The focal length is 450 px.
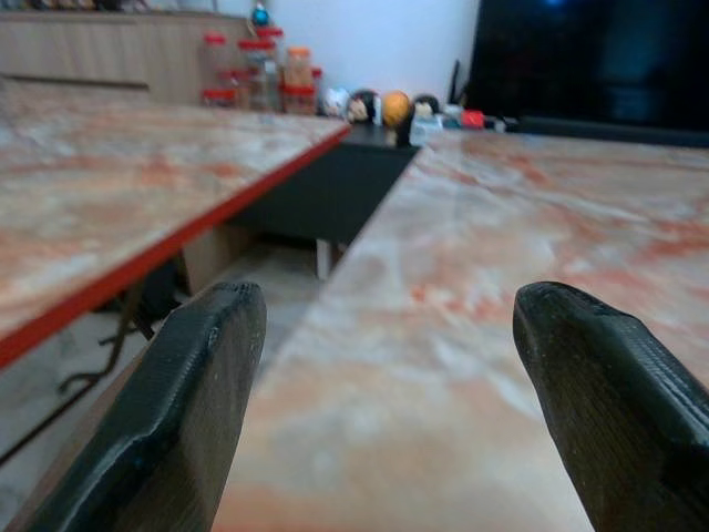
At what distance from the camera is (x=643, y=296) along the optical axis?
29.7cm

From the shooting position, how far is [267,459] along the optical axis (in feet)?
0.60

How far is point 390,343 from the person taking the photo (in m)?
0.25

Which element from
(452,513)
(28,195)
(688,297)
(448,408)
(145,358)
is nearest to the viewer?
(145,358)

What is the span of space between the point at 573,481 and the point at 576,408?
1.4cm

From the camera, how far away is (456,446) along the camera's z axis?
0.19 m

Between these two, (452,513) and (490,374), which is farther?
(490,374)

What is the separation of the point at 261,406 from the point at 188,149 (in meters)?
0.51

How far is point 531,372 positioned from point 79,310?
0.30 metres

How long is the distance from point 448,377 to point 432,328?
0.04 m

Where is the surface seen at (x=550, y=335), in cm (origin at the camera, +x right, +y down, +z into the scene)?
(3.8, 1.3, 8.6)

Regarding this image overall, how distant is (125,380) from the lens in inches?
2.44

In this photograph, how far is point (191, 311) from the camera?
0.08 m

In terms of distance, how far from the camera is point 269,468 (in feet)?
0.59

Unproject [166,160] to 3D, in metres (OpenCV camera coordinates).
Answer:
(-0.242, -0.138, 0.575)

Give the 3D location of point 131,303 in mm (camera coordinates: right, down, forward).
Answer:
(-437, 71, 874)

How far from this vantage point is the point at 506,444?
19.0 centimetres

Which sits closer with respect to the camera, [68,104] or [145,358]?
[145,358]

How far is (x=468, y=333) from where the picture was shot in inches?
10.20

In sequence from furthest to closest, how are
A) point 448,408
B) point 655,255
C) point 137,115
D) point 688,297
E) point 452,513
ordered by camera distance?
point 137,115 → point 655,255 → point 688,297 → point 448,408 → point 452,513

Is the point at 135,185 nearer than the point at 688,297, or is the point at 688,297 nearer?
the point at 688,297

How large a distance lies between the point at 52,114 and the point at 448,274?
0.83 metres

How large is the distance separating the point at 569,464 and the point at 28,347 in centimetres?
30.4
